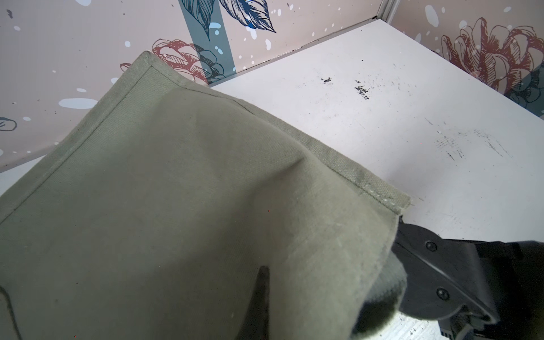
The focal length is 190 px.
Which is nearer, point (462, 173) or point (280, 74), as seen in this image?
point (462, 173)

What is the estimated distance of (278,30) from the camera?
0.538 metres

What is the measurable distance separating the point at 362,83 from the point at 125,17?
54.0 centimetres

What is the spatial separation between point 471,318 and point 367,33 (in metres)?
0.719

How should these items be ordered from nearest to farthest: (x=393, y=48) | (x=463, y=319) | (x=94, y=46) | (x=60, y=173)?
(x=463, y=319), (x=60, y=173), (x=94, y=46), (x=393, y=48)

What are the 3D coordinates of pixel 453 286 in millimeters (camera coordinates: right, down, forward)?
(113, 69, 118)

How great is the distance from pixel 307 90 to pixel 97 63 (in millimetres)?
460

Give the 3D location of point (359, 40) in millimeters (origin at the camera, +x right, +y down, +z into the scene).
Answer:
(278, -369, 593)

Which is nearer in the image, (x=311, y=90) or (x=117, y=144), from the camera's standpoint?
(x=117, y=144)

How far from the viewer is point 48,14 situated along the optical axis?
0.314 m

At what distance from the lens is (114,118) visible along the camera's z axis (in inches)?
6.61

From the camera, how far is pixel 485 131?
0.421m

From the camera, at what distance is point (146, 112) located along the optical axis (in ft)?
0.571

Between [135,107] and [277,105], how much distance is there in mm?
334

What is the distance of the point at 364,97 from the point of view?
47.7cm

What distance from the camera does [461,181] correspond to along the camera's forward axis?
1.202 feet

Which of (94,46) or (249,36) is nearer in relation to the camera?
(94,46)

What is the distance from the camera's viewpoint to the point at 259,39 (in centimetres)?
52.7

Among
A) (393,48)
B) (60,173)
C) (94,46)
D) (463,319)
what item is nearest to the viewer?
(463,319)

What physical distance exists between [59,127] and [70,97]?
0.254 ft

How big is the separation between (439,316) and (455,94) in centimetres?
56.7

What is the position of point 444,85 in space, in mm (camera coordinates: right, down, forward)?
(450, -198, 493)

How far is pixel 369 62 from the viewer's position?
54.1cm
